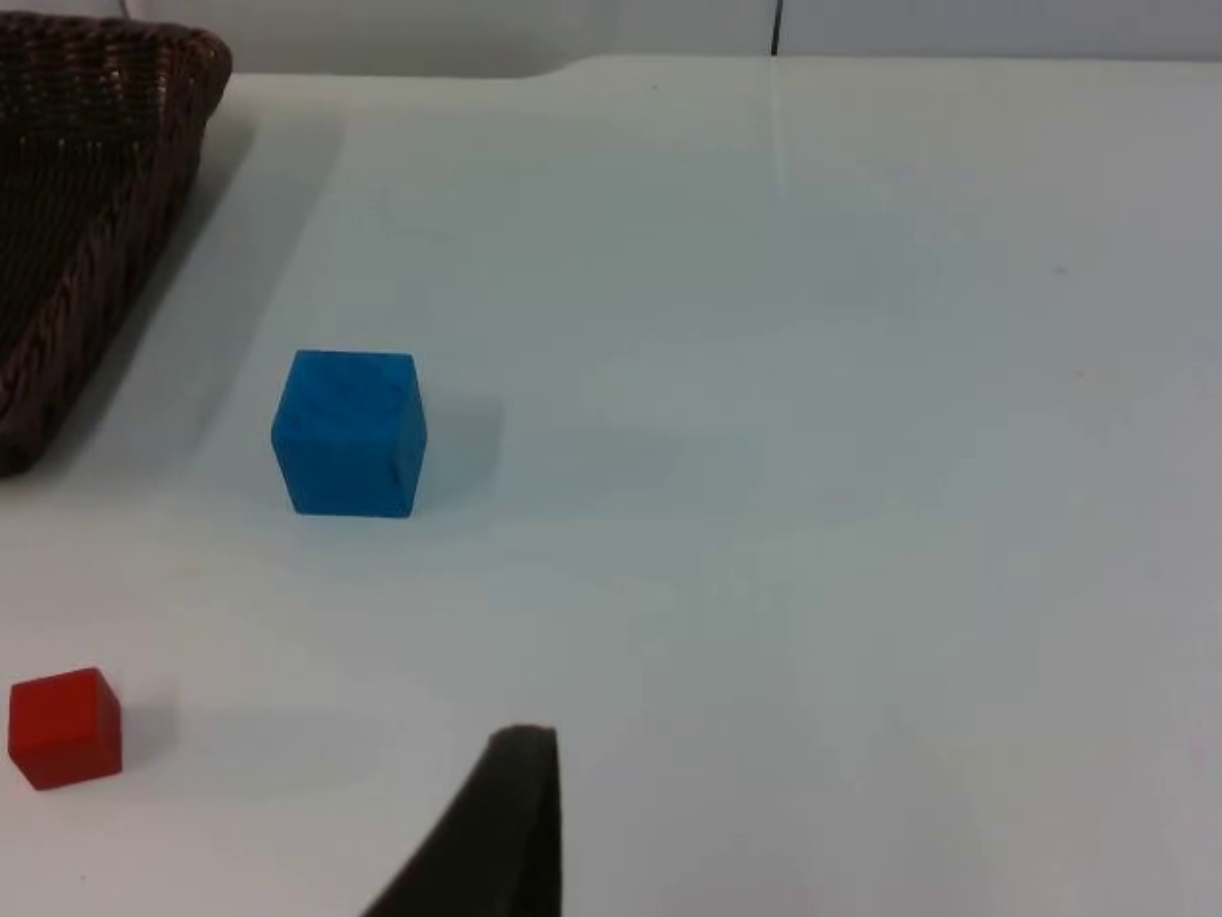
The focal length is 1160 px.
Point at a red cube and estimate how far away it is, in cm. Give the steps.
Pixel: (63, 728)
Opposite edges: (53, 677), (75, 781)
Size in the image = √((75 − 53)² + (781 − 677)²) = 106 px
True size ≈ 3.8 cm
Distance = focal length × true size ÷ size in the image = 1160 × 3.8 ÷ 106 = 41.6 cm
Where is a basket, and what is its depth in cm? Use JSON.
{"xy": [73, 211], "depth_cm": 60.5}
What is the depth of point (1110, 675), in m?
0.449
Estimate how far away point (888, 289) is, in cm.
59.5
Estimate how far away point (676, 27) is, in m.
0.724
